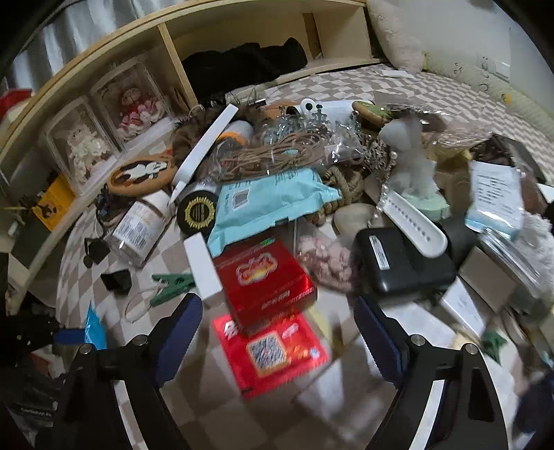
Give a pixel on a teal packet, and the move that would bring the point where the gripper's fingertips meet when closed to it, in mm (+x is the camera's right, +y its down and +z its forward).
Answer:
(270, 200), offset (-7, -64, 28)

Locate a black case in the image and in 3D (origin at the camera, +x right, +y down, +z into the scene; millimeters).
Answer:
(401, 260), at (82, 15, 125)

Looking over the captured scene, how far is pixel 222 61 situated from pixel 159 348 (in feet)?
1.916

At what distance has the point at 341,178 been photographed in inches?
7.11

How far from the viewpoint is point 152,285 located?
0.178m

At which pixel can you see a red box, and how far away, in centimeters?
[264,277], 14.5 centimeters

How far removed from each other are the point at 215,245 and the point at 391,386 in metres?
0.161

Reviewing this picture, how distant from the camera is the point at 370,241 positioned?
0.138 metres

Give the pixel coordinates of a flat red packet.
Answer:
(273, 352)

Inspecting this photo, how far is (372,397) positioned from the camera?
0.091 metres

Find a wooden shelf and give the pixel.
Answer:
(242, 31)

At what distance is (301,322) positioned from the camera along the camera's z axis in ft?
0.463

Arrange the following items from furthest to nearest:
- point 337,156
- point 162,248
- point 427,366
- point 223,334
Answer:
point 162,248 → point 337,156 → point 223,334 → point 427,366

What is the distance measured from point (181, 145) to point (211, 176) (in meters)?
0.067

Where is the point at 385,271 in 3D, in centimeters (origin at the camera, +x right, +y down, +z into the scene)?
(6.8, 2.1, 12.3)

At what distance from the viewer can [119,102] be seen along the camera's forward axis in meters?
0.346

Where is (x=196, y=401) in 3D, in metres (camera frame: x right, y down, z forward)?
(-0.059, 0.117, 0.112)

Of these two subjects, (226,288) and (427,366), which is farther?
(226,288)

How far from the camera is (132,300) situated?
6.69 inches

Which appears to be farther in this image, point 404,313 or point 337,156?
point 337,156

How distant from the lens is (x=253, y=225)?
15.8 cm

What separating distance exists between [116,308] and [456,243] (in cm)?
31.6
